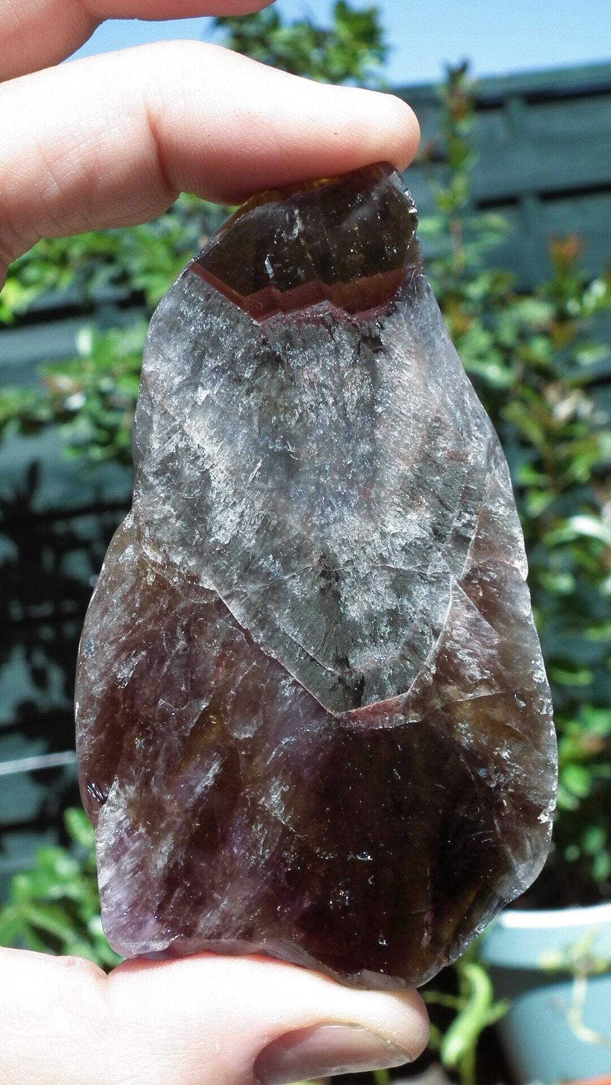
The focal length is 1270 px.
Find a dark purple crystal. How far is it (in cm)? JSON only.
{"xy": [312, 615], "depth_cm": 15.0}
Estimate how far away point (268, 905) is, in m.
0.149
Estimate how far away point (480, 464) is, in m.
0.156
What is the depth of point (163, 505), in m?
0.152
